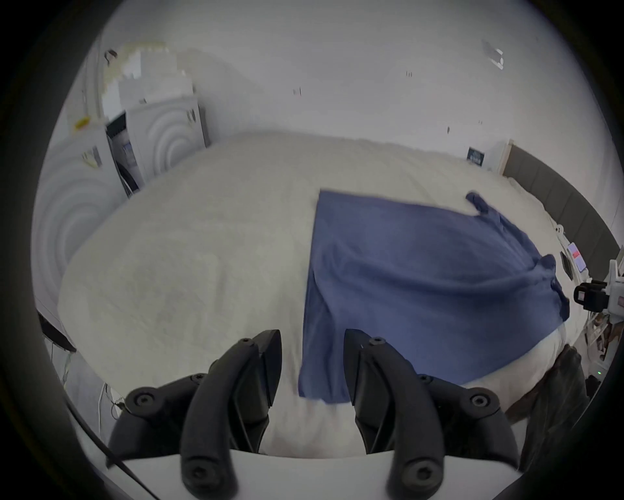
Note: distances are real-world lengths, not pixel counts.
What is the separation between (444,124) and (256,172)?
1213 millimetres

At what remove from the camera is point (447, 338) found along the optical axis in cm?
14.7

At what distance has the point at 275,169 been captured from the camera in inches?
17.66

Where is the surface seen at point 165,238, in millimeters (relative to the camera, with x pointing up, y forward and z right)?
(22, 260, -262)

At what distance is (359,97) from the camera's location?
2.583 ft

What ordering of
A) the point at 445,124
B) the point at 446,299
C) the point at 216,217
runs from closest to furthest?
the point at 446,299 → the point at 216,217 → the point at 445,124

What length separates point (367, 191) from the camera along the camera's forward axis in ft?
1.229

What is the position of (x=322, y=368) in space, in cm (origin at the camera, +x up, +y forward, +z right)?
(-10.9, 14.8, 0.9)

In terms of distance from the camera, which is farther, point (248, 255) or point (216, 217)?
point (216, 217)

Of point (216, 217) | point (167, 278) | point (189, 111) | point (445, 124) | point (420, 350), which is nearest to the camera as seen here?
point (420, 350)

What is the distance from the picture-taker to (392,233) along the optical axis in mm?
255

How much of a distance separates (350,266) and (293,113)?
1.073 meters

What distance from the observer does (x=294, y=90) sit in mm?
791

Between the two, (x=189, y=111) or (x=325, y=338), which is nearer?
(x=325, y=338)

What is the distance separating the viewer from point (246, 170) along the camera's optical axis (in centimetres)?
45.1

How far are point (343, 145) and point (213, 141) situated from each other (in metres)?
0.925

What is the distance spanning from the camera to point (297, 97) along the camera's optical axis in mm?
818

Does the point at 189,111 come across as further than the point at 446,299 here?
Yes

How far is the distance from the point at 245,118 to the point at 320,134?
48.5 centimetres

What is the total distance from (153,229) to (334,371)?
393mm

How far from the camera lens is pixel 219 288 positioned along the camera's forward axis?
0.202 meters

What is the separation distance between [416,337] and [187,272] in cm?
28.8

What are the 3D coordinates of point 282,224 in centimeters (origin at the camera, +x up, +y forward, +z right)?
(4.1, 28.7, -4.7)
